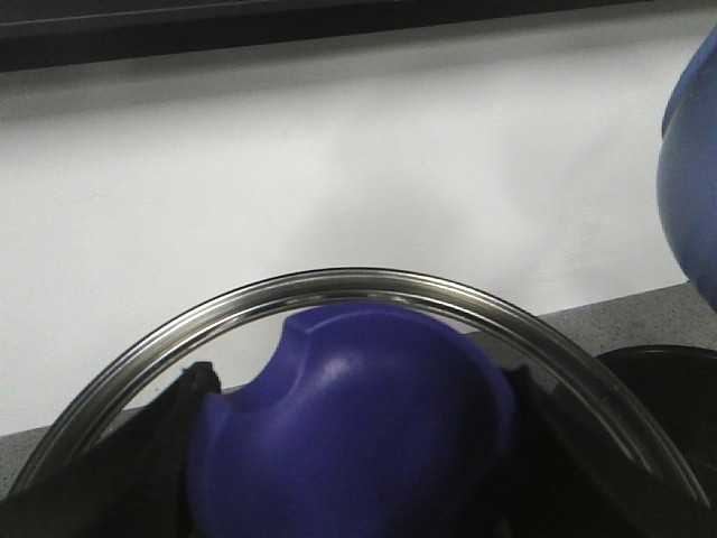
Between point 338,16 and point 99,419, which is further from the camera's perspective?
point 338,16

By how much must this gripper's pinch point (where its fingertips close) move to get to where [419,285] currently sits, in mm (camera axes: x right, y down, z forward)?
(20, -20, 66)

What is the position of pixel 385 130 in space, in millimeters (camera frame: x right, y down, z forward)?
(19, -84, 399)

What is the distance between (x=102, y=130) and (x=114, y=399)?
23.7 cm

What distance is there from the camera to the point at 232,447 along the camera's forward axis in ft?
0.317

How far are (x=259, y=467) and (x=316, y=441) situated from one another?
1.1cm

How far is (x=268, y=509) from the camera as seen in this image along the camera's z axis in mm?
95

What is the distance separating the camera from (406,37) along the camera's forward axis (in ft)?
1.200

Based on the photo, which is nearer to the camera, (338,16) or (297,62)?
(338,16)

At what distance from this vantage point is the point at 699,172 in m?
0.202

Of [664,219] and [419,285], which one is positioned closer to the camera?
[419,285]

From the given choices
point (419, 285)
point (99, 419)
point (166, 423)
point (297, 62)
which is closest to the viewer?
point (166, 423)

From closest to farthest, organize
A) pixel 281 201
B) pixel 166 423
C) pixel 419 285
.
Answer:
1. pixel 166 423
2. pixel 419 285
3. pixel 281 201

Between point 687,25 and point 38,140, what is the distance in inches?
18.08

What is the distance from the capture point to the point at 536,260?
0.509m

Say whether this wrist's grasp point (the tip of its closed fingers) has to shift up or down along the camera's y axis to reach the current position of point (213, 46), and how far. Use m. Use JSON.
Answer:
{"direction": "up", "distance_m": 0.134}

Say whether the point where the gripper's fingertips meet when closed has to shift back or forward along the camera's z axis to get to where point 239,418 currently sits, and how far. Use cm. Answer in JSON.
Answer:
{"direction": "back", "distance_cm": 1.8}

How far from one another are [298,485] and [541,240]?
0.439 m

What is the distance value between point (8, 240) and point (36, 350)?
0.098 metres

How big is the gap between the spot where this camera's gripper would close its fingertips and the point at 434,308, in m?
0.072

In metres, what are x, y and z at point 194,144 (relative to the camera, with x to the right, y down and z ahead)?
(-0.109, -0.068, 0.367)

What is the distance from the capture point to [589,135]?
44.7 centimetres

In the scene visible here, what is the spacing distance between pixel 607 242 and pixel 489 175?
0.520ft

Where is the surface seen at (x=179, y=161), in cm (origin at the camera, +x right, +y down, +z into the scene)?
(-12.0, -5.7, 37.1)

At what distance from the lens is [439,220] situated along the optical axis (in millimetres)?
456

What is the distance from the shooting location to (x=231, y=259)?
16.69 inches

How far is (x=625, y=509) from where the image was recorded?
73 mm
